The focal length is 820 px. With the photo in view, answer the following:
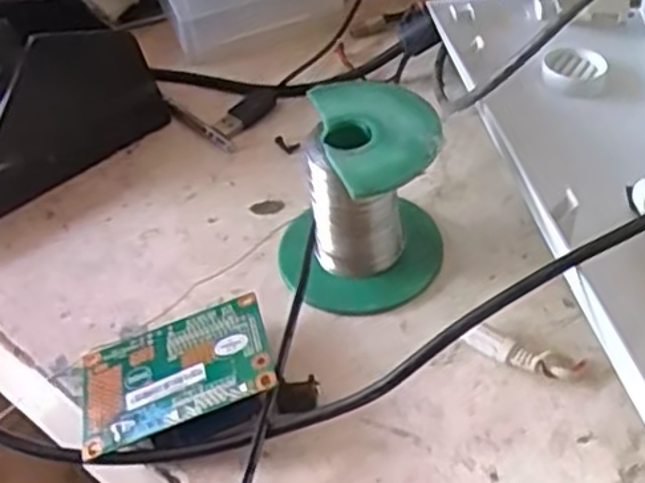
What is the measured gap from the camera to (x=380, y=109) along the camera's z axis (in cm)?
31.7

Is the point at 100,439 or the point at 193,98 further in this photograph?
the point at 193,98

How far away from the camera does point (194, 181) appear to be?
400mm

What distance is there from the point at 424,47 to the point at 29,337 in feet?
0.76

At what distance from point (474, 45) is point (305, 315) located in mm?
145

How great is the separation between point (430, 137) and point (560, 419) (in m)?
0.11

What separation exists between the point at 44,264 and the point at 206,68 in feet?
0.52

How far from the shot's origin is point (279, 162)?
0.40 meters

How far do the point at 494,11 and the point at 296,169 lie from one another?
12.2 centimetres

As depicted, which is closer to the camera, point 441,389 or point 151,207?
point 441,389

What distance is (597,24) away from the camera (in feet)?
1.27

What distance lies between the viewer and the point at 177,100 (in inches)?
17.69

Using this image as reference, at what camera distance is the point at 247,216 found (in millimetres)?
379

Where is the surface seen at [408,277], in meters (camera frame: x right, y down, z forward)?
(0.035, 0.015, 0.339)

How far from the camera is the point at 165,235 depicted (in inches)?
14.81

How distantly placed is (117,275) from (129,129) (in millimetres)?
84

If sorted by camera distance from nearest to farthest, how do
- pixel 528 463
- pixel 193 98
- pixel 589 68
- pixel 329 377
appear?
pixel 528 463
pixel 329 377
pixel 589 68
pixel 193 98

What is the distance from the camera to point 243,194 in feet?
1.28

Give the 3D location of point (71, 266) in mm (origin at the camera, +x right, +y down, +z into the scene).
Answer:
(-110, 11, 368)

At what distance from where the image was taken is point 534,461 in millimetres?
282

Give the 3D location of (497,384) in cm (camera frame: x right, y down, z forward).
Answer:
(6.4, 5.3, 30.4)

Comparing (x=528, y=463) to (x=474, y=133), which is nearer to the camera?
(x=528, y=463)

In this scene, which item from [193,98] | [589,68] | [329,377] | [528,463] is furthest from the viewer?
[193,98]
